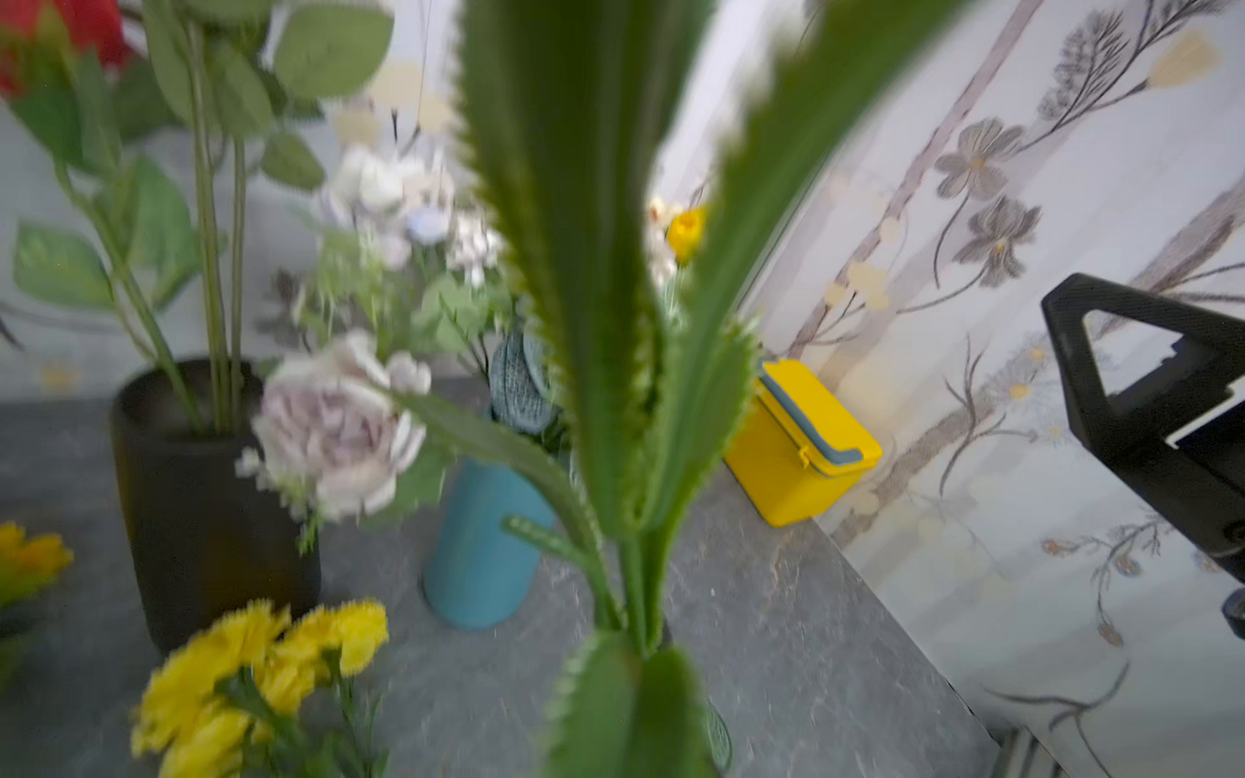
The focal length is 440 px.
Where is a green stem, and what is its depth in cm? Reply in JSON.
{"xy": [214, 306], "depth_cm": 23.1}
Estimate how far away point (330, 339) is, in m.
0.191
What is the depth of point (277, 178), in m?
0.255
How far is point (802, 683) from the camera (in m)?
0.496
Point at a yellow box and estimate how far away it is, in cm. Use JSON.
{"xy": [801, 452], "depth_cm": 60.0}
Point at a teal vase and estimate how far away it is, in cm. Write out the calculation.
Position in the image: (482, 568)
Edge pixels: (442, 532), (537, 567)
Size in the image = sqrt((537 - 442)^2 + (567 - 532)^2) = 101 px
Real size: about 8.3 cm
Distance from the camera = focal length * real size / size in the image = 440 * 8.3 / 101 = 36.2 cm
